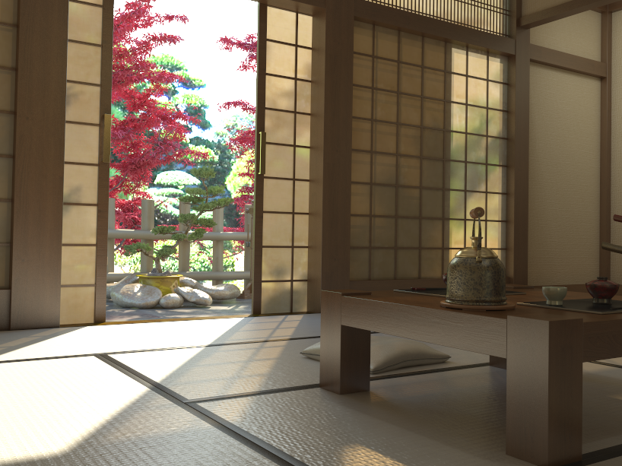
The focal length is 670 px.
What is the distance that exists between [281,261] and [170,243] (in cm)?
629

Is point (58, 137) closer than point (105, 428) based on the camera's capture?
No

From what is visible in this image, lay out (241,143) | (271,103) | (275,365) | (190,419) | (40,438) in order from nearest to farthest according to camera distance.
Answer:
1. (40,438)
2. (190,419)
3. (275,365)
4. (271,103)
5. (241,143)

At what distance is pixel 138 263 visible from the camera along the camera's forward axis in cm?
1069

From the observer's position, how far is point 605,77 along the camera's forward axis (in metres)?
6.71

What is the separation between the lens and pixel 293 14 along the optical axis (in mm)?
4995

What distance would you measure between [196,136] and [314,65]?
20.8 ft

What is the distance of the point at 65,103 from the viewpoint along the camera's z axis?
155 inches

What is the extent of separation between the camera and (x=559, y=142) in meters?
6.42

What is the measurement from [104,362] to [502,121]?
439 cm

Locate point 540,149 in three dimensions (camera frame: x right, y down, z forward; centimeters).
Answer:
(216, -79, 628)

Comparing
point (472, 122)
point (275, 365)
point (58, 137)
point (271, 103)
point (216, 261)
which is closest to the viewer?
point (275, 365)

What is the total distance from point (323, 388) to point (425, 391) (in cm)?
36

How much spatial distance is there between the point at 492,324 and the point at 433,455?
0.36m

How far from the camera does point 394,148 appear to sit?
211 inches

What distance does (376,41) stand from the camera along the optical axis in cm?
526

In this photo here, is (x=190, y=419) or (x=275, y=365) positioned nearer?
(x=190, y=419)

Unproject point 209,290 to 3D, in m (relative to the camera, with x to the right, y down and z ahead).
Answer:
(-0.97, 0.55, 6.49)

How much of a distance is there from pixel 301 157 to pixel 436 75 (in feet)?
4.81

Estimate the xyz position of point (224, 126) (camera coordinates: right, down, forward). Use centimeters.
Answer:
(-143, -177, 1122)

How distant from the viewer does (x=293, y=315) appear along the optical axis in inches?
185

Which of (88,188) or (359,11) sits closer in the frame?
(88,188)

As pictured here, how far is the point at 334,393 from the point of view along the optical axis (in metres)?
2.35
